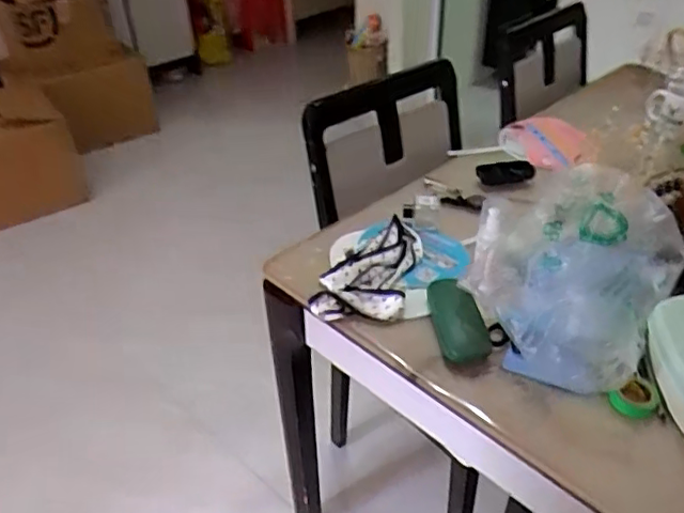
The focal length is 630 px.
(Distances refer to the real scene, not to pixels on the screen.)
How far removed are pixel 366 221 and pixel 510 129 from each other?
1.537 ft

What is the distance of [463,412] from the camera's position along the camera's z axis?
810mm

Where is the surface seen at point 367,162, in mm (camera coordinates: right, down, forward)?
(51, -187, 1260)

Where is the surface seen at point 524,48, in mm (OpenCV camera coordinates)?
(449, -512, 1528)

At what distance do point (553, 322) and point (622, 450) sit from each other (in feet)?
0.56

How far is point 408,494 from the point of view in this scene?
1559 millimetres

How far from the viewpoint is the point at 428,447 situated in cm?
162.1

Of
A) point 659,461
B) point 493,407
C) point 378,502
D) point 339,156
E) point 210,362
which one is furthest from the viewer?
point 210,362

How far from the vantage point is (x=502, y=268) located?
0.81 metres

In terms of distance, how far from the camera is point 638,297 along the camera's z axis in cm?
79.2

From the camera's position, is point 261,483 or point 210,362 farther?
point 210,362

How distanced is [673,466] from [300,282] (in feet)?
1.85

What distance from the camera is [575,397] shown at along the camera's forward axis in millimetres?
785

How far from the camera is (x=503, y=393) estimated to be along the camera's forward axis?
81.5 centimetres

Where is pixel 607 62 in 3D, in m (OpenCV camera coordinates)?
(1.069, -0.781, 2.479)

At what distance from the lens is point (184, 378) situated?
2041mm

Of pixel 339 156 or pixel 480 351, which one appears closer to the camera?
pixel 480 351

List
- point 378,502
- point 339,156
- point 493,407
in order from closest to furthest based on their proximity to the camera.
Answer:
point 493,407 < point 339,156 < point 378,502

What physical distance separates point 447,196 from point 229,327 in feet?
2.92

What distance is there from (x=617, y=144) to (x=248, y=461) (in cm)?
117.8

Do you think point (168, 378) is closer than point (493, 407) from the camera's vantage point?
No

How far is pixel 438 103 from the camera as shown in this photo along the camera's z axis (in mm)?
1252

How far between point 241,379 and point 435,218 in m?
1.01
